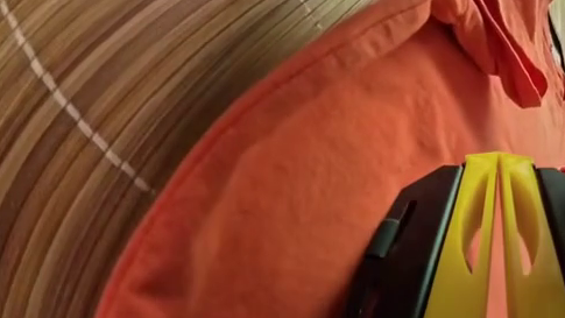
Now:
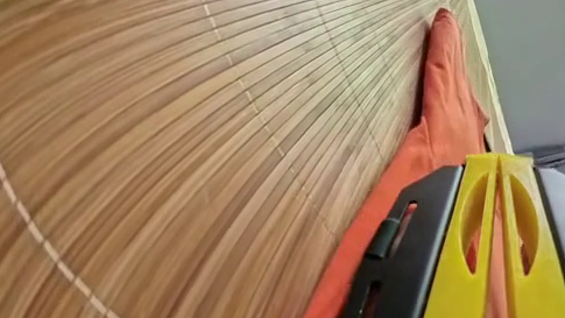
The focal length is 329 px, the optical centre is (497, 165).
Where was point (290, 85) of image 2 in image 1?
out of view
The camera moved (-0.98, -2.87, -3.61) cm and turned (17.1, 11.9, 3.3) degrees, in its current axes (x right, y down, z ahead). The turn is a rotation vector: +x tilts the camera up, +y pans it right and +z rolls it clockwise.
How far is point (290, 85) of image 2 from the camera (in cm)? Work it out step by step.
Match in image 1: out of view, so can't triangulate
Depth ≈ 11.1 cm
